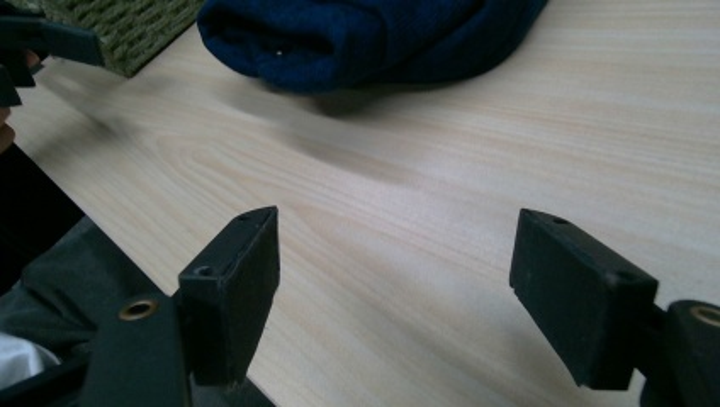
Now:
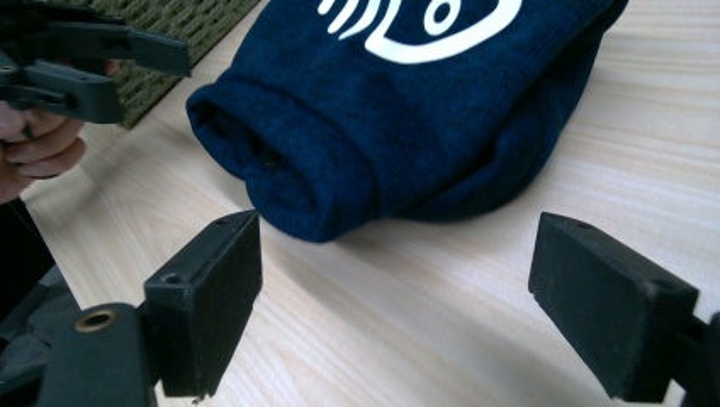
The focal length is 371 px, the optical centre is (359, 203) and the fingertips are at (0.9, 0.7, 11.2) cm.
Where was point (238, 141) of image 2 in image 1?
[247, 44]
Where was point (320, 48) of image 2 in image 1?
out of view
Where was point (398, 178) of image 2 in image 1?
[402, 21]
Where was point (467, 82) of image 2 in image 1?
out of view
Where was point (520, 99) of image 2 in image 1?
out of view
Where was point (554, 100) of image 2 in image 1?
out of view
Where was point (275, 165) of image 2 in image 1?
[285, 53]
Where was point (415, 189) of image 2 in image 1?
[417, 30]
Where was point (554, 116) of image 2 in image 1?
out of view
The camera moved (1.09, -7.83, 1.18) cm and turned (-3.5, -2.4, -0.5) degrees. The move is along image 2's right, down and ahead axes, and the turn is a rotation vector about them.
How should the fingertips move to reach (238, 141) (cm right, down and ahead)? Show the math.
Same point in image 1: (247, 44)
Lens distortion: small
With the camera's turn undone = (247, 44) rotated by (3.5, 2.4, 0.5) degrees = (262, 18)
Disparity in y = 18 − 141 = -123 px
Pixels from centre = 18 − 203 = -185 px
Depth = (focal length × move down − pixels from centre × move ahead) / disparity = (371 × (-7.83) − (-185) × 1.18) / (-123) = (-2904.93 − (-218.3)) / (-123) = -2686.63 / (-123) = 21.8 cm
Right of the camera = (x − centre x) × depth / focal length = (238 − 359) × 21.8 / 371 = -7.1 cm
Down from the camera = (y − centre y) × depth / focal length = (141 − 203) × 21.8 / 371 = -3.6 cm
Offset = (right, down, depth) − fingertips = (-7.1, -3.6, 21.8) − (0.9, 0.7, 11.2) = (-8.0, -4.3, 10.6) cm
Between the fingers? no
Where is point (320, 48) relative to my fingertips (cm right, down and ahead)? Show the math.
Same point in image 1: out of view, so can't triangulate
Depth ≈ 20.8 cm
Right of the camera = (x − centre x) × depth / focal length = (320 − 359) × 20.8 / 371 = -2.2 cm
Down from the camera = (y − centre y) × depth / focal length = (48 − 203) × 20.8 / 371 = -8.7 cm
Offset = (right, down, depth) − fingertips = (-2.2, -8.7, 20.8) − (0.9, 0.7, 11.2) = (-3.1, -9.4, 9.6) cm
Between the fingers? no
